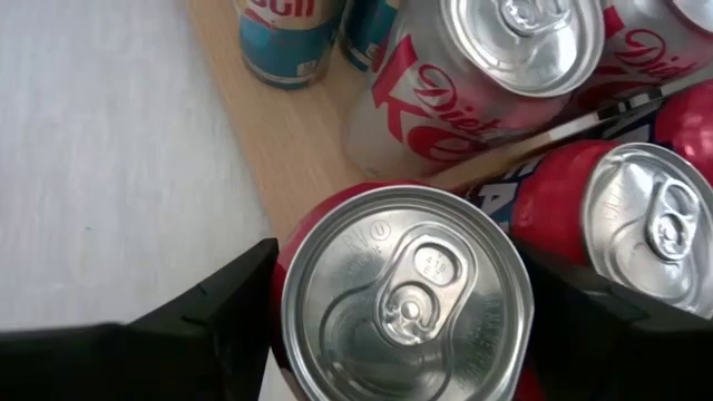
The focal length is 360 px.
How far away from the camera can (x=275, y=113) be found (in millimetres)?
213

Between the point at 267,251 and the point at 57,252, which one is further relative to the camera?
the point at 57,252

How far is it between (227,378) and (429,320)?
0.042 m

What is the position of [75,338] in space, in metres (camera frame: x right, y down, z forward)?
(-0.027, 0.013, 0.035)

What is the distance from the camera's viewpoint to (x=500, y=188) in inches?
5.51

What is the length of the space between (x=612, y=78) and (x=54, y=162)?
304mm

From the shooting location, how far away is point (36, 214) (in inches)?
8.58

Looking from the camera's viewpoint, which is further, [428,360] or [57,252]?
[57,252]

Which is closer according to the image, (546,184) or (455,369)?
(455,369)

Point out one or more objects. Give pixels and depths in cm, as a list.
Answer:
- red Fanta can (403, 300): 7.8 cm
- Diet Coke can (479, 67): 10.1 cm

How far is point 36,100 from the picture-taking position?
227 millimetres

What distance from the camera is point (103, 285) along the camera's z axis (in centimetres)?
22.0

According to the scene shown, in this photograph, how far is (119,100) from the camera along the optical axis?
237 millimetres

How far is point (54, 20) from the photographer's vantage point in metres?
0.235

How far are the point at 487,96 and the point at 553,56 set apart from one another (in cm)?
2.5

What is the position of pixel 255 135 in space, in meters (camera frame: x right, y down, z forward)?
(-0.056, -0.037, 0.209)

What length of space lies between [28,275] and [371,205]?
240 millimetres

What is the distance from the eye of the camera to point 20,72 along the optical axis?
0.744 feet
